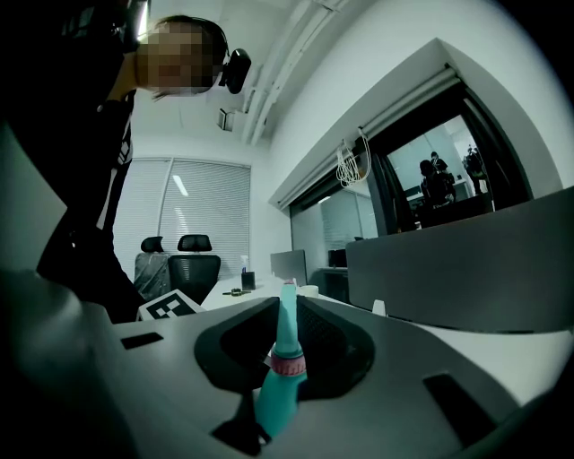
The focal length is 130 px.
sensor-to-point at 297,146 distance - 114 cm
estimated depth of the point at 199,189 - 155 cm
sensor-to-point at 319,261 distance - 196 cm
